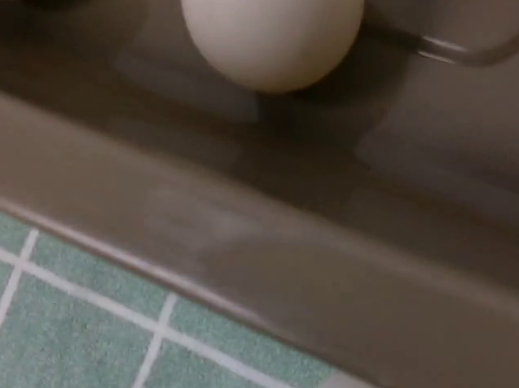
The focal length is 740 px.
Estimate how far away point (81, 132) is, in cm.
8.7
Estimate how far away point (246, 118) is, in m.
0.18
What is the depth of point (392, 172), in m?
0.17
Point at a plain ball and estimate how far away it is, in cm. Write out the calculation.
Location: (273, 38)
Edges: (195, 43), (353, 43)
Span in the image = 353 - 195 = 158 px
Real span ≈ 3.4 cm
Distance = focal length × real span / span in the image = 740 × 3.4 / 158 = 15.9 cm
